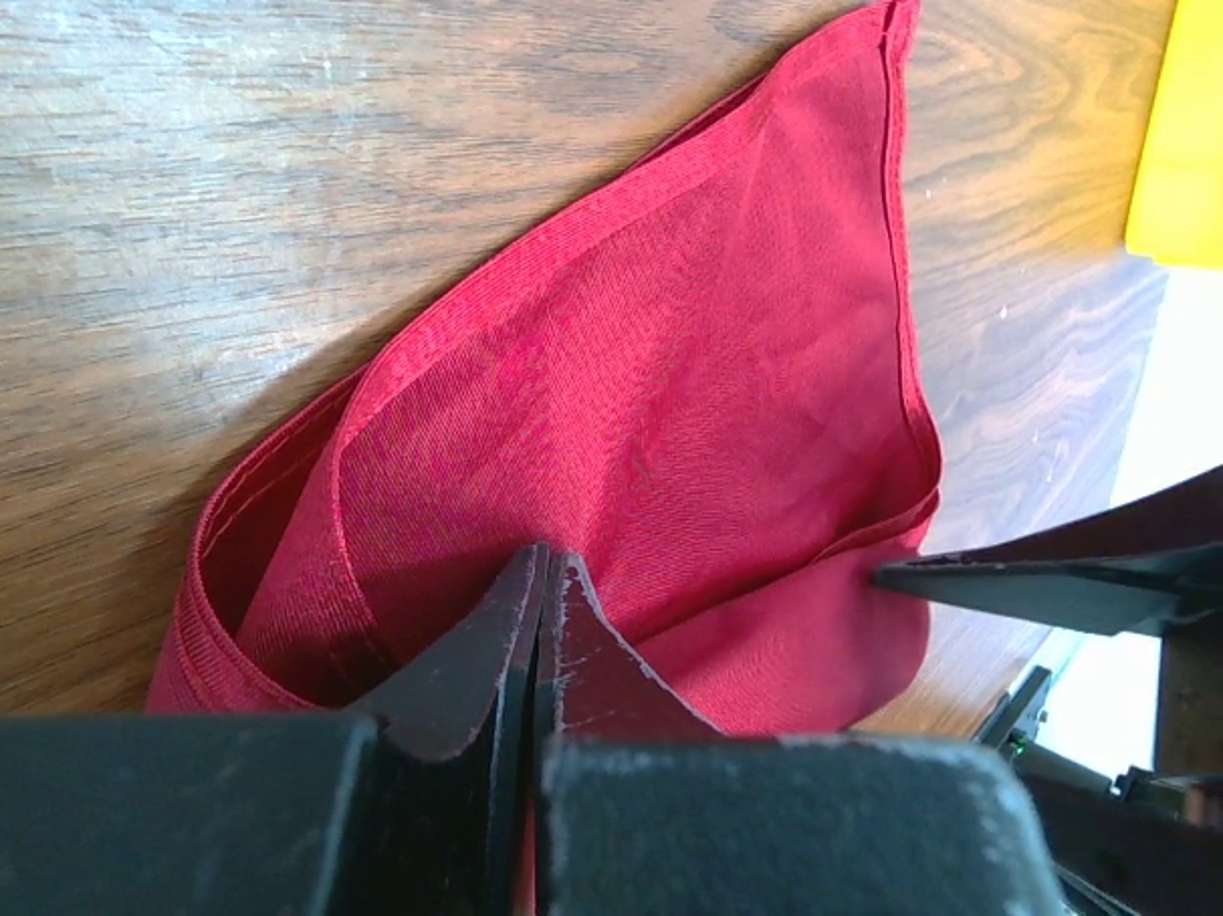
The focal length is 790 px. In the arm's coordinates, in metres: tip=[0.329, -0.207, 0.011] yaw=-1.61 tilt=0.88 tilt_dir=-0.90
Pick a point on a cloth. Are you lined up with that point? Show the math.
Cloth: at (669, 392)
Spot straight below the gripper: (528, 558)
Offset right in the image ≈ 0.040 m
Offset up in the image ≈ 0.027 m
Image right, in the arm's axes = (cos(yaw), sin(yaw)) = (cos(-1.61), sin(-1.61)) = (-0.039, -0.999)
Image up, in the arm's axes = (-sin(yaw), cos(yaw)) = (0.999, -0.039)
Move = offset right × image right + offset up × image up = 0.040 × (-0.039, -0.999) + 0.027 × (0.999, -0.039) = (0.025, -0.041) m
Goal = tip + move = (0.329, -0.207) + (0.025, -0.041) = (0.354, -0.248) m
Distance to move = √(0.025² + (-0.041)²) = 0.048 m
Lined up (within 0.02 m)? 0.048 ≥ 0.02, so no
